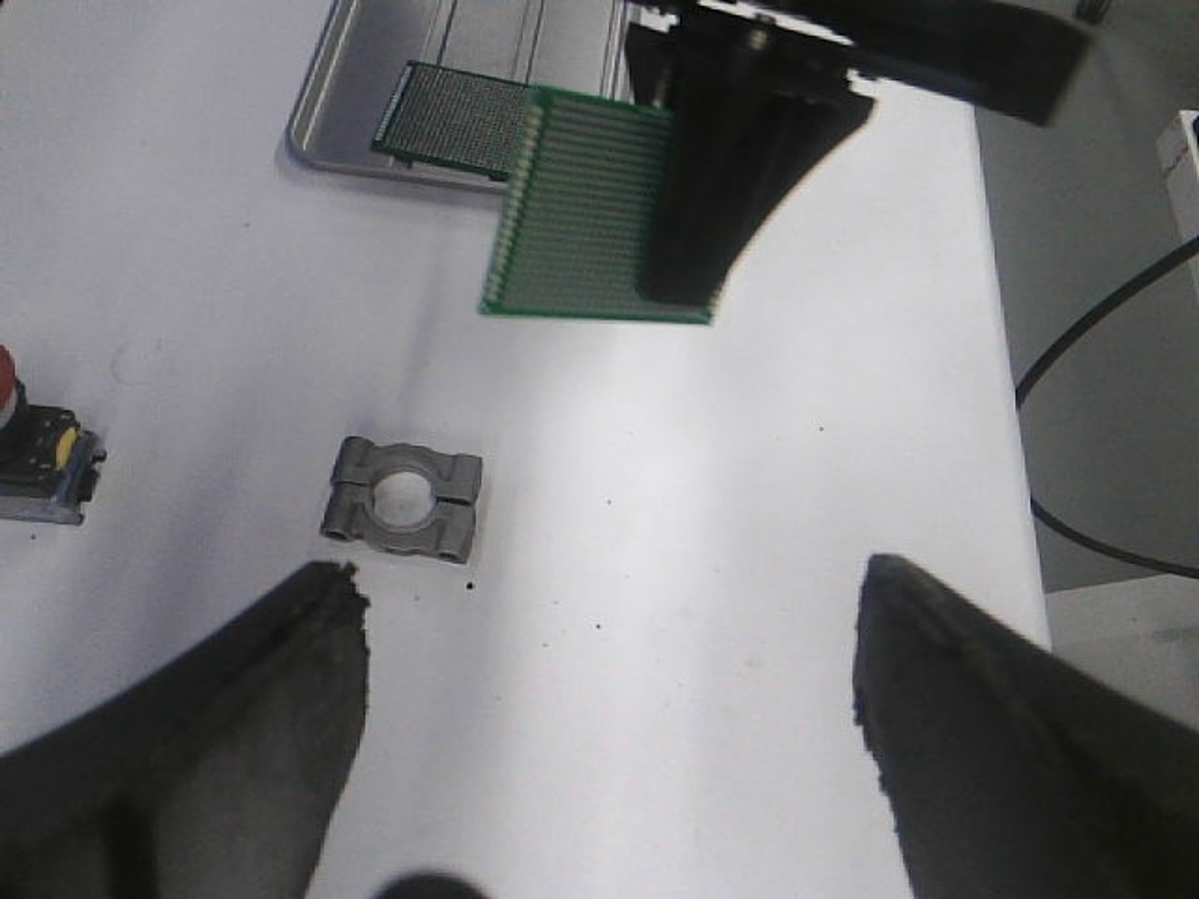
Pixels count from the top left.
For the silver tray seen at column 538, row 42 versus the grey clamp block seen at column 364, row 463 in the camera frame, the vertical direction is up.
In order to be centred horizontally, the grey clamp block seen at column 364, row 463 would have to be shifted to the right.
